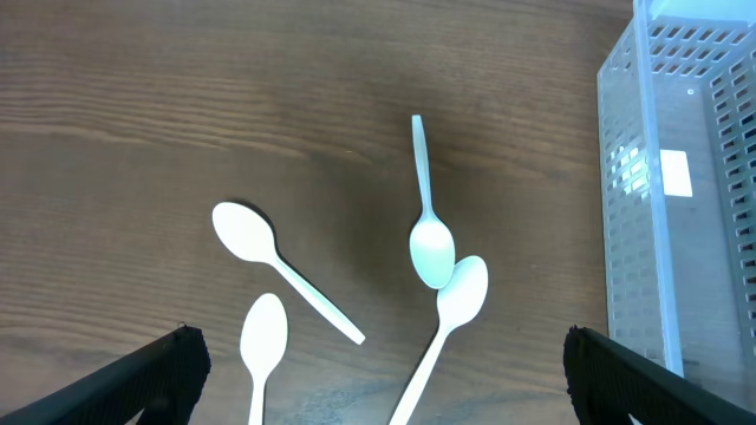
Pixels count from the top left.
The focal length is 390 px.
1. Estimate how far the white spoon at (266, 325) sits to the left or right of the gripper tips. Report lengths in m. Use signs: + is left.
+0.093
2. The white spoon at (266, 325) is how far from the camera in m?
0.312
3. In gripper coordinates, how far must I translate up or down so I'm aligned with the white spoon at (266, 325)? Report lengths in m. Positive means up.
-0.147
